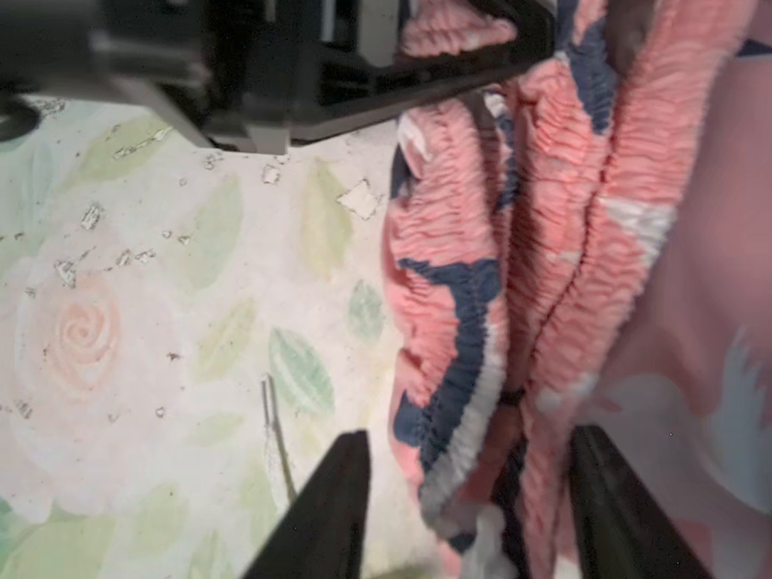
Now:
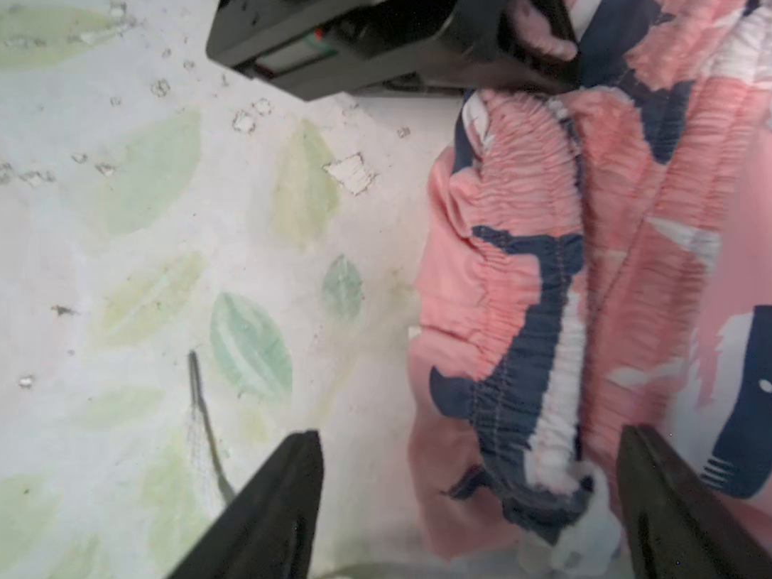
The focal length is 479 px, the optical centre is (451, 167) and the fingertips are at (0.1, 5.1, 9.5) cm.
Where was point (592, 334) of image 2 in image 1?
[534, 353]
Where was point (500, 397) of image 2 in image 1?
[430, 429]
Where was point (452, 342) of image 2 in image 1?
[411, 368]
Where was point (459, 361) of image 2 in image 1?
[414, 389]
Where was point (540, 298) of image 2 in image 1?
[458, 331]
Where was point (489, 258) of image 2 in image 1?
[415, 291]
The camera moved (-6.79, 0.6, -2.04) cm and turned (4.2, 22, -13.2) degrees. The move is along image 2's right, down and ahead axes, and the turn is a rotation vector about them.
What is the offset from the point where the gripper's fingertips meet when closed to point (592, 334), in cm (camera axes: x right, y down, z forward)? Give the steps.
Same point in image 1: (534, 353)
Lens distortion: small
With the camera's turn undone = (534, 353) rotated by (-4.2, -22, 13.2) degrees = (297, 393)
Parallax in x = 297 - 592 = -295 px
Pixels from centre = 297 - 451 = -154 px
Depth = (focal length · move right - pixels from centre · move ahead) / parallax = (479 · (-6.79) - (-154) · (-2.04)) / (-295) = (-3252.41 - 314.16) / (-295) = -3566.57 / (-295) = 12.1 cm
Right of the camera ≈ 3.6 cm
Down from the camera ≈ 3.9 cm
Offset = (right, down, depth) - fingertips = (3.6, 3.9, 12.1) - (0.1, 5.1, 9.5) = (3.5, -1.2, 2.6) cm
Between the fingers? no
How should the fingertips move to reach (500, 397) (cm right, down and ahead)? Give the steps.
Same point in image 1: (430, 429)
Lens distortion: small
With the camera's turn undone = (430, 429) rotated by (-4.2, -22, 13.2) degrees = (149, 477)
Parallax in x = 149 - 500 = -351 px
Pixels from centre = 149 - 451 = -302 px
Depth = (focal length · move right - pixels from centre · move ahead) / parallax = (479 · (-6.79) - (-302) · (-2.04)) / (-351) = (-3252.41 - 616.08) / (-351) = -3868.49 / (-351) = 11.0 cm
Right of the camera ≈ 1.1 cm
Down from the camera ≈ 4.9 cm
Offset = (right, down, depth) - fingertips = (1.1, 4.9, 11.0) - (0.1, 5.1, 9.5) = (1.0, -0.2, 1.5) cm
Between the fingers? maybe
